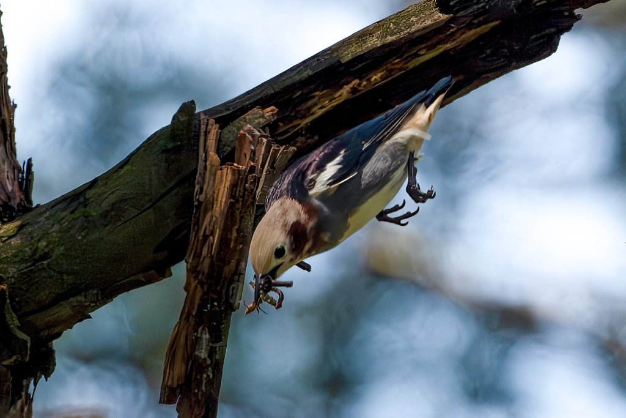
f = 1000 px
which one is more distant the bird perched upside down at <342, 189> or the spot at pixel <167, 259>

the spot at pixel <167, 259>

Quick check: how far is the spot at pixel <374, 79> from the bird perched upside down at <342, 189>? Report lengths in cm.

around 9.4 centimeters

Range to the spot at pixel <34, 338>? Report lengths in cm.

around 65.4 centimeters

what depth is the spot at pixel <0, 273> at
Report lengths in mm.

around 631 millimeters

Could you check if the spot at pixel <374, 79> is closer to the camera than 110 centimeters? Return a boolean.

true

